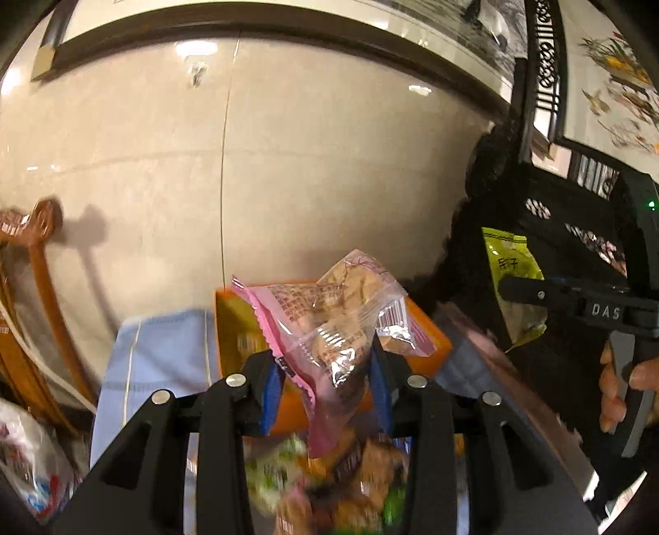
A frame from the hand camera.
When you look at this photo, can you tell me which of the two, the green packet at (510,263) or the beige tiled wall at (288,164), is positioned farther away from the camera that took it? the beige tiled wall
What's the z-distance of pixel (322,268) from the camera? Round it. 53 cm
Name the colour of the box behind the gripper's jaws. orange
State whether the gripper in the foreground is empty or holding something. holding a packet
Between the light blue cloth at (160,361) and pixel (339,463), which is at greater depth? the light blue cloth at (160,361)
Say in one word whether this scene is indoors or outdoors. indoors
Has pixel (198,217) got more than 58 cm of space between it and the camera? no
